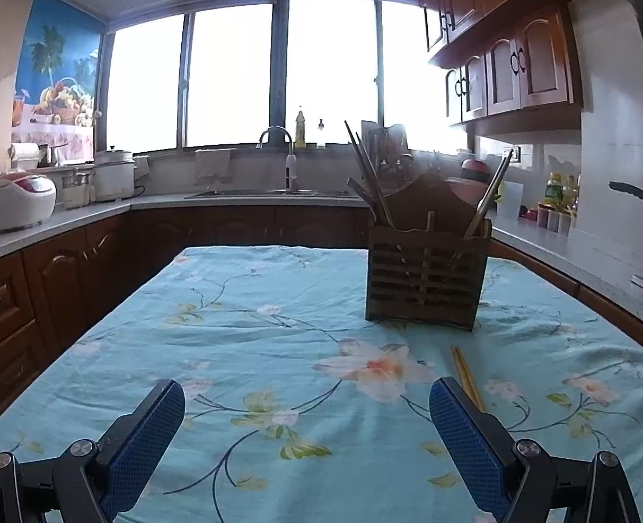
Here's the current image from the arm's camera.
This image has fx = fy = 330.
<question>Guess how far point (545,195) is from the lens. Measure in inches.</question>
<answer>46.6 in</answer>
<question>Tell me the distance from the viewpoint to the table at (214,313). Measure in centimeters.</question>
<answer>39.1 cm</answer>
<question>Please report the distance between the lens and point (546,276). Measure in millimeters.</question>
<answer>626 mm</answer>
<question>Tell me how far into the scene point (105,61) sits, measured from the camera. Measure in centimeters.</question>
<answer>170.7 cm</answer>
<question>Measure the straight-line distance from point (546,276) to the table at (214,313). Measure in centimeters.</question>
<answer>69.8 cm</answer>
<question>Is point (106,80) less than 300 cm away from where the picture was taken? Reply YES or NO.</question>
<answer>YES</answer>
